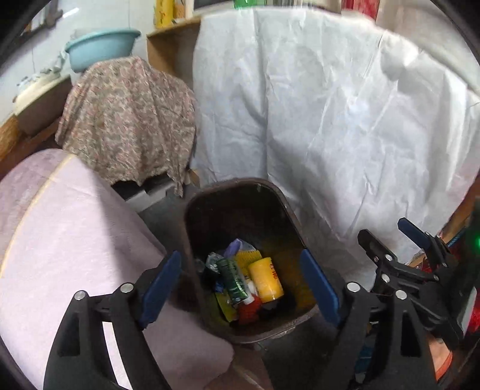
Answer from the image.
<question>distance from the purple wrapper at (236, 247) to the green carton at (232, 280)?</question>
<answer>I get 12.6cm.</answer>
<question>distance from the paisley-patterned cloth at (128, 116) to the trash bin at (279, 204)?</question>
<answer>I get 60.4cm.</answer>
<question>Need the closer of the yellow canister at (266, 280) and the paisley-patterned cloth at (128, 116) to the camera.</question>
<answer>Pretty sure it's the yellow canister.</answer>
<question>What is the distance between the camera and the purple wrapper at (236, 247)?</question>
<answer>53.9cm.</answer>
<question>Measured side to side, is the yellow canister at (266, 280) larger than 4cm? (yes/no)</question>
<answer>yes</answer>
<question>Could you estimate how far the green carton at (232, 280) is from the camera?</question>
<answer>Roughly 42.5cm.</answer>
